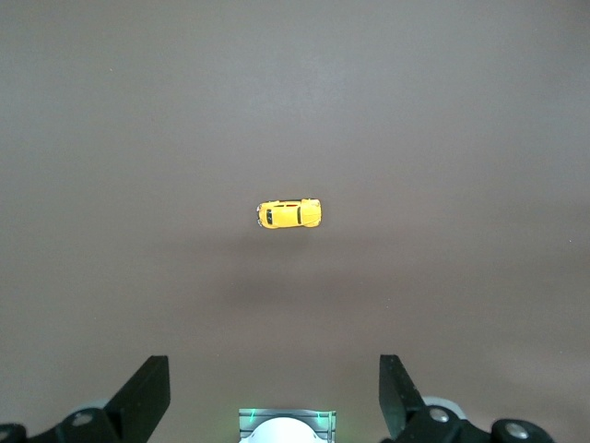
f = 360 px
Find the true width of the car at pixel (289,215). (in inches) 1.8 inches
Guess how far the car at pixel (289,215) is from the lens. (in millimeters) 595 millimeters
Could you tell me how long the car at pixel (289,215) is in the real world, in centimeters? 10.7 centimeters
